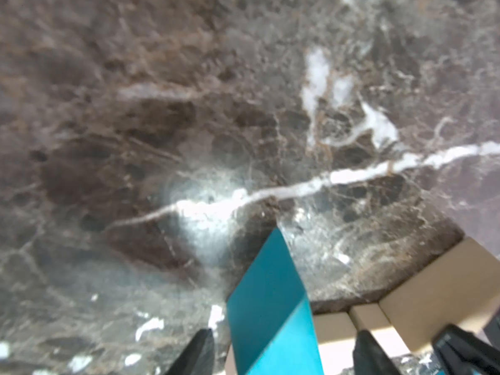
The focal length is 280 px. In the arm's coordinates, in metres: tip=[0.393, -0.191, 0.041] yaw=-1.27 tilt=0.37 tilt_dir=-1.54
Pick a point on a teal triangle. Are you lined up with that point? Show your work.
Teal triangle: at (274, 320)
Spot straight below the gripper: (283, 347)
Error right in the picture ≈ -0.003 m
Error up in the picture ≈ 0.016 m
Picture right, in the arm's axes = (cos(yaw), sin(yaw)) = (cos(-1.27), sin(-1.27)) = (0.296, -0.955)
Picture up, in the arm's axes = (-sin(yaw), cos(yaw)) = (0.955, 0.296)
Move = error right · picture right + error up · picture up = -0.003 · (0.296, -0.955) + 0.016 · (0.955, 0.296) = (0.014, 0.008) m
Target = tip + move = (0.393, -0.191) + (0.014, 0.008) = (0.407, -0.183) m
Length of the move = √(0.014² + 0.008²) = 0.016 m
Lined up (within 0.02 m)? 0.016 < 0.02, so yes
